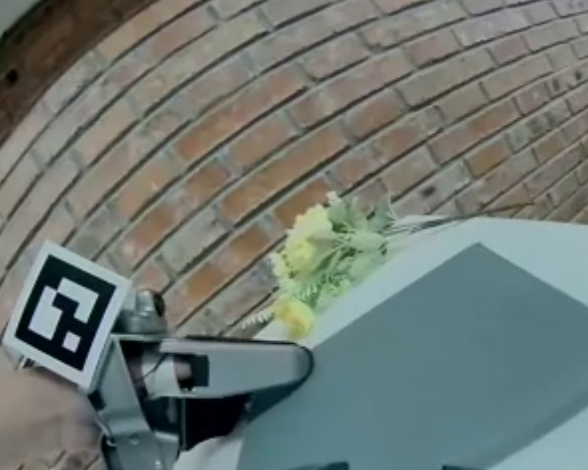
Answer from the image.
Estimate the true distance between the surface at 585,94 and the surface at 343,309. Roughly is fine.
About 86cm
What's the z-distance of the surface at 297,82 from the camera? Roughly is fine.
About 51cm
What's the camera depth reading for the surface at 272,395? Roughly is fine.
About 21cm
